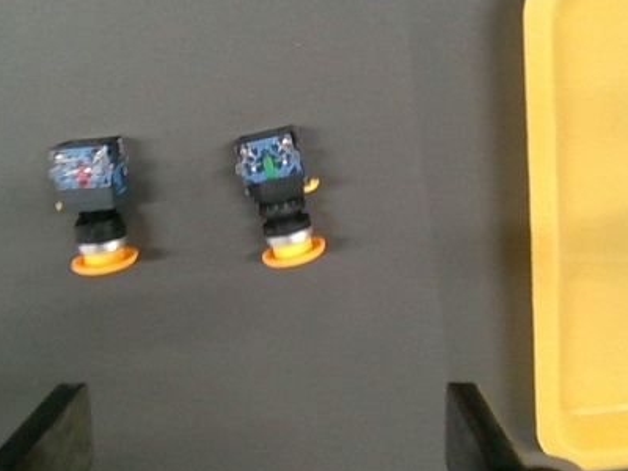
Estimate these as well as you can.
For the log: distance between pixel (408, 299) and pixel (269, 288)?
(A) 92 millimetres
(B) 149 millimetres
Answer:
A
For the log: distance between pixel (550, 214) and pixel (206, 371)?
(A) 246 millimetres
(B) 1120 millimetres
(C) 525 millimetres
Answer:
A
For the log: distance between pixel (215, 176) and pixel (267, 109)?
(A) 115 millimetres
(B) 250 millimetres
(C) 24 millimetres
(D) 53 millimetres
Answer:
D
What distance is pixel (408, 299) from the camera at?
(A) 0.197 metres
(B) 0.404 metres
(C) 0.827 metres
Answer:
B
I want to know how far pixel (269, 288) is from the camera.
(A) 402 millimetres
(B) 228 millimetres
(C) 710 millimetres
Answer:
A
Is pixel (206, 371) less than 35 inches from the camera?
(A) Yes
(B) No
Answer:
A
